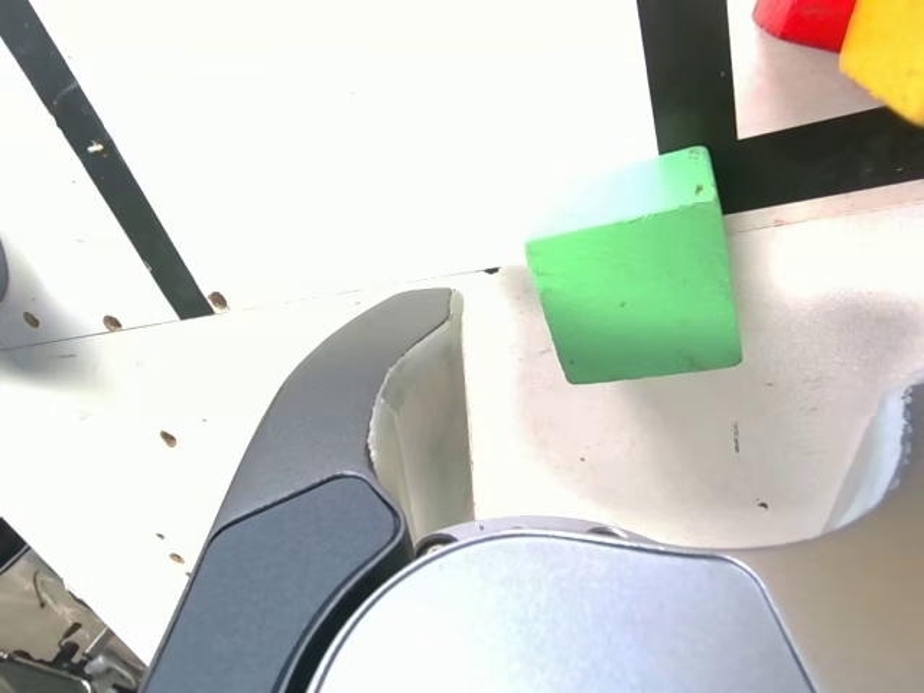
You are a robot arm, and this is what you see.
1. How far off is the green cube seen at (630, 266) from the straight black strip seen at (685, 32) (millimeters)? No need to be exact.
Approximately 57 mm.
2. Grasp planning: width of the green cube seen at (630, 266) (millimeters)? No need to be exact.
39 mm, roughly.
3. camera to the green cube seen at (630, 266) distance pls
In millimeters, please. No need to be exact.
Its depth is about 119 mm.
